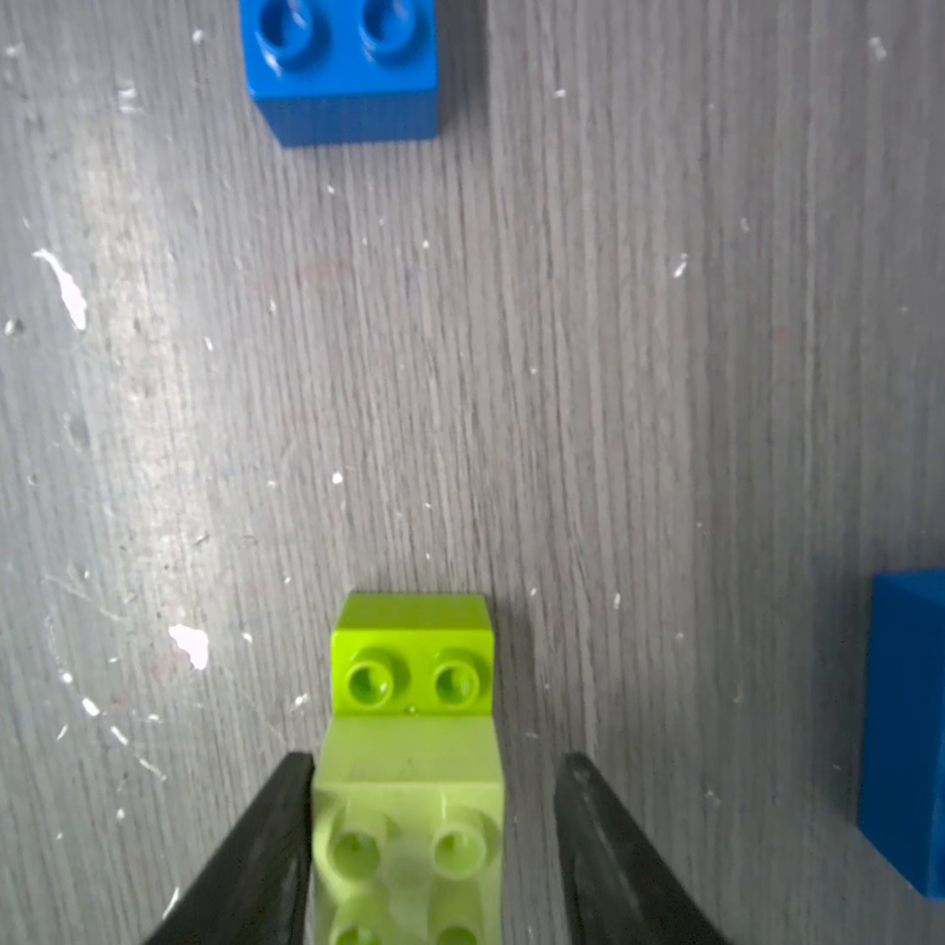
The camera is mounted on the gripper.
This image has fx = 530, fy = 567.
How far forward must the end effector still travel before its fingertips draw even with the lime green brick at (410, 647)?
Roughly 1.1 centimetres.
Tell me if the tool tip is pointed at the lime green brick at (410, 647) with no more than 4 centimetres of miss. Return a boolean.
True
